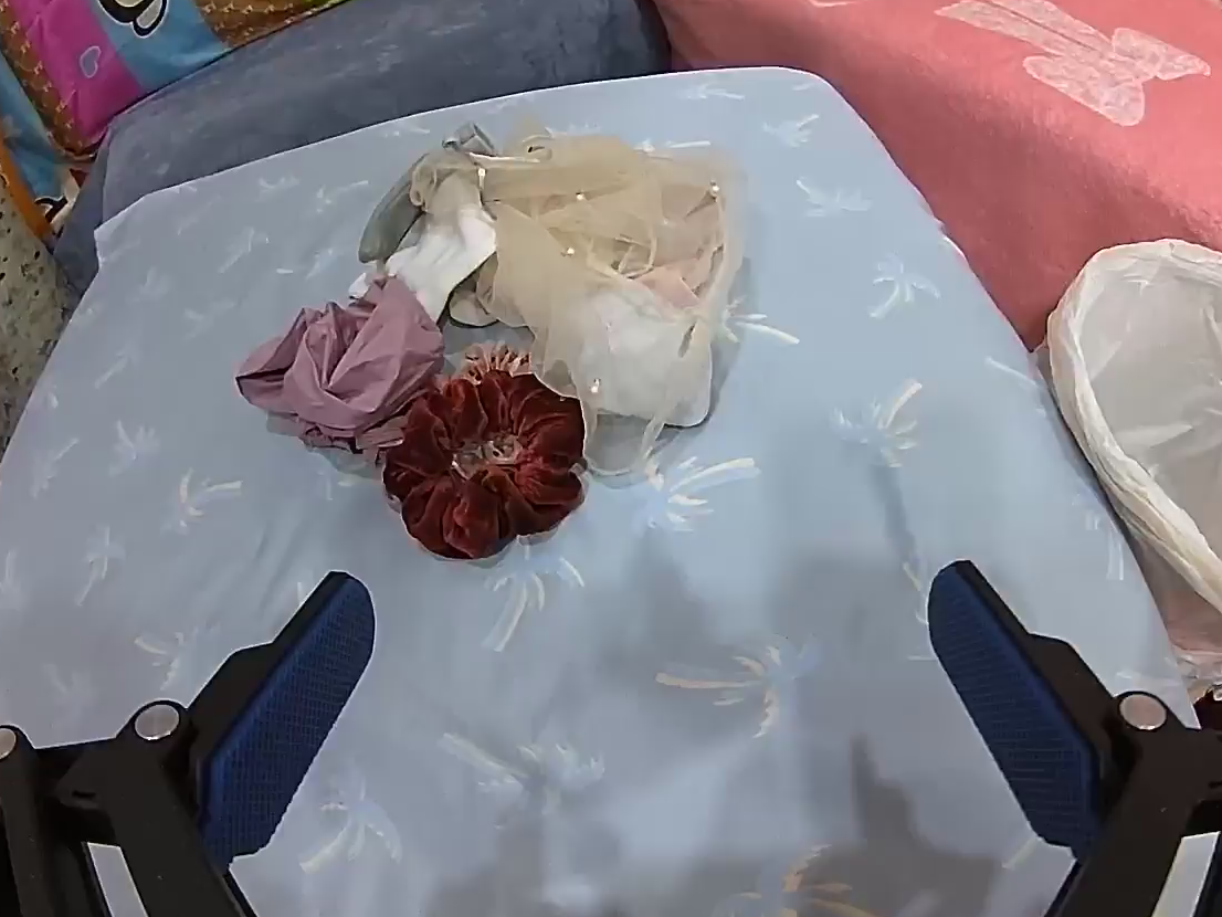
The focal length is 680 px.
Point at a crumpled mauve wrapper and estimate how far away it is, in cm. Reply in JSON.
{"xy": [346, 368], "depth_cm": 26.7}
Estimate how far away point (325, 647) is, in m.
0.088
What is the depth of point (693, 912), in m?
0.169
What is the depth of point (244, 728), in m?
0.065
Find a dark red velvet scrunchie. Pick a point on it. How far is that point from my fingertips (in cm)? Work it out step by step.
Where the fingertips would meet: pixel (651, 553), depth: about 13.1 cm
Dark red velvet scrunchie: pixel (486, 470), depth: about 26.6 cm
Forward = object depth - fingertip depth = 26.6 - 13.1 = 13.5 cm
Right of the fingertips: about -6.6 cm
Down from the fingertips: about 0.3 cm
Straight-line distance = sqrt(forward^2 + right^2 + down^2) = sqrt(13.5^2 + (-6.6)^2 + 0.3^2) = 15.0 cm
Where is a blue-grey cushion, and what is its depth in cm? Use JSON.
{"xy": [374, 64], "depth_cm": 66.8}
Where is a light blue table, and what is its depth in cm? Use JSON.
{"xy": [749, 760], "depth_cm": 20.2}
